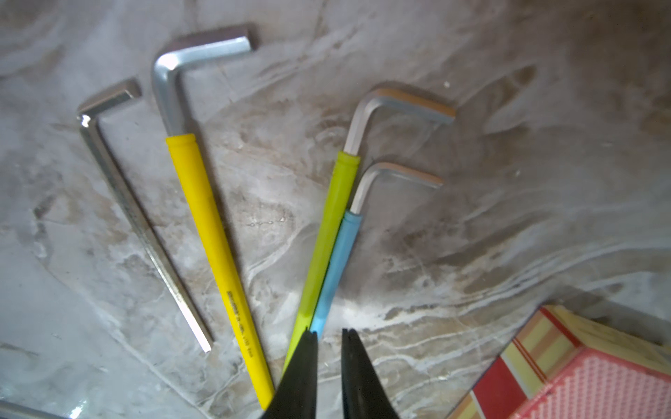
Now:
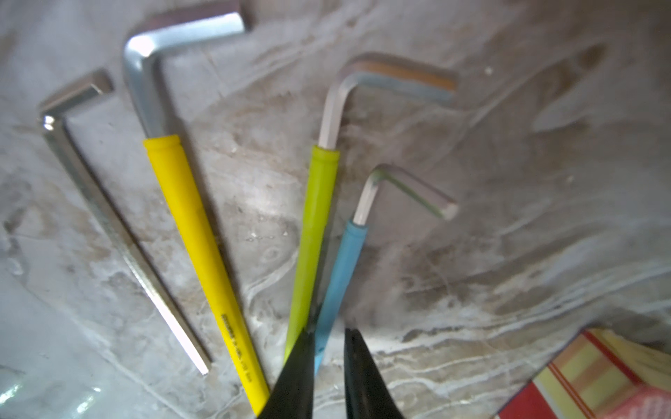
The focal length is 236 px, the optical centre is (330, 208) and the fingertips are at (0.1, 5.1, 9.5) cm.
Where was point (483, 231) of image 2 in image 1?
[449, 217]
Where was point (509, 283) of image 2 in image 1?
[474, 264]
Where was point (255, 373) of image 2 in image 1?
[256, 349]
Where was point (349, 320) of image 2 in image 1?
[338, 299]
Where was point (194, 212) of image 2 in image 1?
[205, 200]
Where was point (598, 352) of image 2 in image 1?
[551, 324]
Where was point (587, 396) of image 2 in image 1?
[541, 362]
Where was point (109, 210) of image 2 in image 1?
[130, 197]
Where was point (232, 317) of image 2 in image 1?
[236, 294]
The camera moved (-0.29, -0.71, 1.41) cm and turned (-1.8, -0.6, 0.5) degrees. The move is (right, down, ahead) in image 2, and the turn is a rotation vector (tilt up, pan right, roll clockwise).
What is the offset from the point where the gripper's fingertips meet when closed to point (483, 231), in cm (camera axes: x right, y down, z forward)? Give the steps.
Match in image 1: (449, 217)
Lens distortion: small
With the camera's turn undone = (449, 217) rotated by (1.8, 0.6, -0.5) degrees = (452, 209)
Shift in x = 452 - 483 = -31 px
Pixels from centre = 452 - 330 = 122 px
Depth = (focal length · move right - pixels from centre · move ahead) / shift = (236 · (-0.29) - 122 · 1.41) / (-31) = (-68.44 - 172.02) / (-31) = -240.46 / (-31) = 7.8 cm
Right of the camera = (x - centre x) · depth / focal length = (483 - 330) · 7.8 / 236 = 5.1 cm
Down from the camera = (y - centre y) · depth / focal length = (231 - 208) · 7.8 / 236 = 0.8 cm
Offset = (right, down, depth) - fingertips = (5.1, 0.8, 7.8) - (0.1, 5.1, 9.5) = (5.0, -4.3, -1.7) cm
Between the fingers? no
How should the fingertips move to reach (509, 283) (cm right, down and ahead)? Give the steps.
Match in image 1: (474, 264)
Lens distortion: small
With the camera's turn undone = (474, 264) rotated by (1.8, 0.6, -0.5) degrees = (477, 255)
Shift in x = 477 - 509 = -32 px
Pixels from centre = 477 - 330 = 147 px
Depth = (focal length · move right - pixels from centre · move ahead) / shift = (236 · (-0.29) - 147 · 1.41) / (-32) = (-68.44 - 207.27) / (-32) = -275.71 / (-32) = 8.6 cm
Right of the camera = (x - centre x) · depth / focal length = (509 - 330) · 8.6 / 236 = 6.5 cm
Down from the camera = (y - centre y) · depth / focal length = (283 - 208) · 8.6 / 236 = 2.7 cm
Offset = (right, down, depth) - fingertips = (6.5, 2.7, 8.6) - (0.1, 5.1, 9.5) = (6.4, -2.4, -0.9) cm
Between the fingers? no
